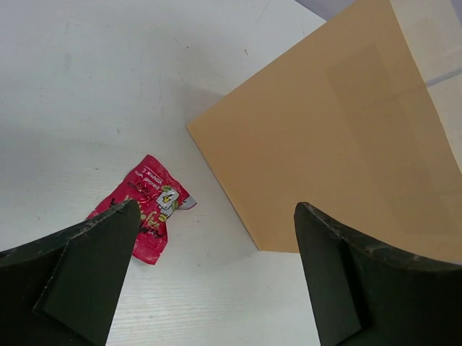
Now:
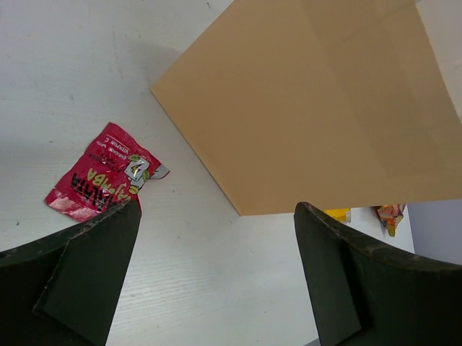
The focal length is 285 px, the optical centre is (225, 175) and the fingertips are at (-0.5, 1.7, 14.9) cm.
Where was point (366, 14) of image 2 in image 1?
[383, 91]
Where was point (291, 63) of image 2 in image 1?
[316, 122]
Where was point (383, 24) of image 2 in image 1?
[398, 101]
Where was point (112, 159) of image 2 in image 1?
[147, 188]
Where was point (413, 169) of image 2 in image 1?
[427, 230]
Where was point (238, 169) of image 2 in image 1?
[260, 207]
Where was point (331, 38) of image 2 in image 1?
[352, 106]
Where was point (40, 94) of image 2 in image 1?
[92, 127]
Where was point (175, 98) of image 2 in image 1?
[208, 137]
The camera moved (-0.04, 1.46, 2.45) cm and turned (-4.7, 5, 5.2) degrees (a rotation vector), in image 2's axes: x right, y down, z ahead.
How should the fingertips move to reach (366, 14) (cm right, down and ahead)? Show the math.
In image 1: (383, 91)
Lens distortion: small
Without the rotation = (383, 91) rotated by (4.7, -5, -5.2) degrees = (347, 56)
Shift in y = 56 − 14 = 42 px
Pixels from centre = 56 − 175 = -119 px
Depth = (focal length × move down − pixels from centre × move ahead) ÷ shift = (285 × 1.46 − (-119) × 2.45) ÷ 42 = (416.1 − (-291.55)) ÷ 42 = 707.65 ÷ 42 = 16.8 cm
Right of the camera ≈ 8.4 cm
Down from the camera ≈ -9.6 cm
From the fingertips = (right, down, depth) − fingertips = (8.4, -9.6, 16.8) − (-0.5, 1.7, 14.9) = (8.9, -11.3, 1.9) cm
Between the fingers? no
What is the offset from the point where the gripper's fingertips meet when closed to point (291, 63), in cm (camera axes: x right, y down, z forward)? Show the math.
In image 1: (316, 122)
Lens distortion: small
Without the rotation = (316, 122) rotated by (4.7, -5, -5.2) degrees = (285, 92)
Shift in y = 92 − 63 = 29 px
Pixels from centre = 92 − 175 = -83 px
Depth = (focal length × move down − pixels from centre × move ahead) ÷ shift = (285 × 1.46 − (-83) × 2.45) ÷ 29 = (416.1 − (-203.35)) ÷ 29 = 619.45 ÷ 29 = 21.4 cm
Right of the camera = (x − centre x) × depth ÷ focal length = (291 − 225) × 21.4 ÷ 285 = 5.0 cm
Down from the camera = (y − centre y) × depth ÷ focal length = (63 − 175) × 21.4 ÷ 285 = -8.4 cm
From the fingertips = (right, down, depth) − fingertips = (5.0, -8.4, 21.4) − (-0.5, 1.7, 14.9) = (5.5, -10.1, 6.5) cm
Between the fingers? no
